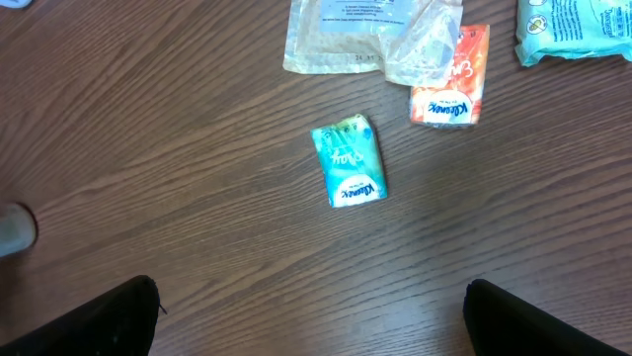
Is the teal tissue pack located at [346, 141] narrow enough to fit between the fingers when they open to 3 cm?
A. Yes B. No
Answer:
B. No
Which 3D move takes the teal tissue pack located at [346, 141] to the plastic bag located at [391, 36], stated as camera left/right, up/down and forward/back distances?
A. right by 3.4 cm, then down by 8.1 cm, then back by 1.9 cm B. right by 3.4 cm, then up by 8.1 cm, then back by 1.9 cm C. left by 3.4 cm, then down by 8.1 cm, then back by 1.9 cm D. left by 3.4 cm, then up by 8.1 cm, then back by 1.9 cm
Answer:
B. right by 3.4 cm, then up by 8.1 cm, then back by 1.9 cm
